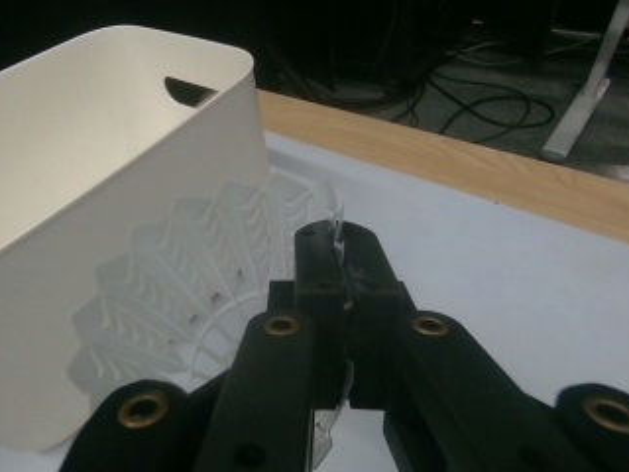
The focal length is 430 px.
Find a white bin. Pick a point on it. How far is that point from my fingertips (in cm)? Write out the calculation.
Where the fingertips would meet: pixel (322, 260), depth ≈ 11.2 cm
White bin: pixel (54, 158), depth ≈ 35.7 cm
Ahead = object depth - fingertip depth = 35.7 - 11.2 = 24.5 cm
Right of the fingertips ≈ -20.5 cm
Down from the fingertips ≈ -7.1 cm
Straight-line distance = sqrt(ahead^2 + right^2 + down^2) = sqrt(24.5^2 + (-20.5)^2 + (-7.1)^2) = 32.7 cm
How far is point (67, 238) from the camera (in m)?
0.196
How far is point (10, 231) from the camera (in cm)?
35.0
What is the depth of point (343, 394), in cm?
8.0
